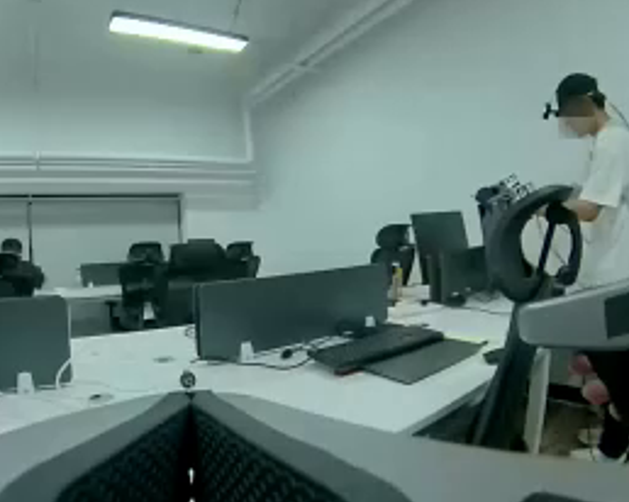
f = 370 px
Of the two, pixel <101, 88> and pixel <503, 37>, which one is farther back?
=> pixel <101, 88>
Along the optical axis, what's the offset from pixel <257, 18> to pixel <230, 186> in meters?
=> 1.07
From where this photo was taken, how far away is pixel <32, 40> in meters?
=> 2.50
